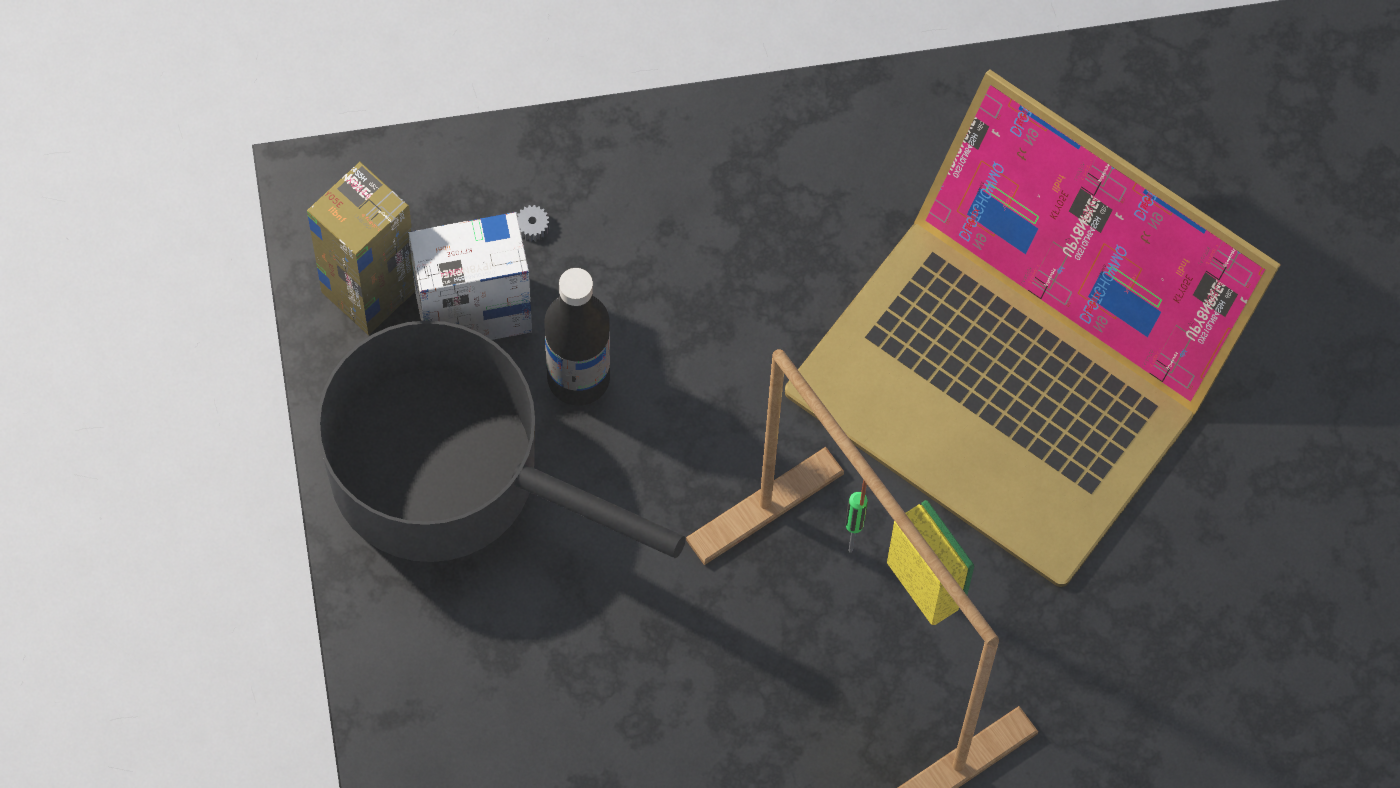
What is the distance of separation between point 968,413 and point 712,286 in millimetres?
276

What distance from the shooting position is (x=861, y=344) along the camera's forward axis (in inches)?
157.17

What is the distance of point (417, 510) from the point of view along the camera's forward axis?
3.934 m

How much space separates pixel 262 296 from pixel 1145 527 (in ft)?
4.638

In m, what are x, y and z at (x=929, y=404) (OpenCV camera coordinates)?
(0.217, 0.010, 3.971)

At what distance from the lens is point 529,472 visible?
3.830m

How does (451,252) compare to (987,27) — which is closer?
(451,252)

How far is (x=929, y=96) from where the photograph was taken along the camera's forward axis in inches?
161.39

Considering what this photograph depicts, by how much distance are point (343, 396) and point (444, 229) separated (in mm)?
189

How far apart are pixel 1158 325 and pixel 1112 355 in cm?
6.8

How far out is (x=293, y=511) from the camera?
4.878 metres

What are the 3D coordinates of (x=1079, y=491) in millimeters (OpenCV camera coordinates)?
(357, 92, 3943)

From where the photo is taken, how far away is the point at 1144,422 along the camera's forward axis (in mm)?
3967

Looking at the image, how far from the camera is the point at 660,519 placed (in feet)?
12.922

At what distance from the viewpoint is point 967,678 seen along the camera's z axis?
12.755 feet

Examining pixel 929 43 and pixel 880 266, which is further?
pixel 929 43
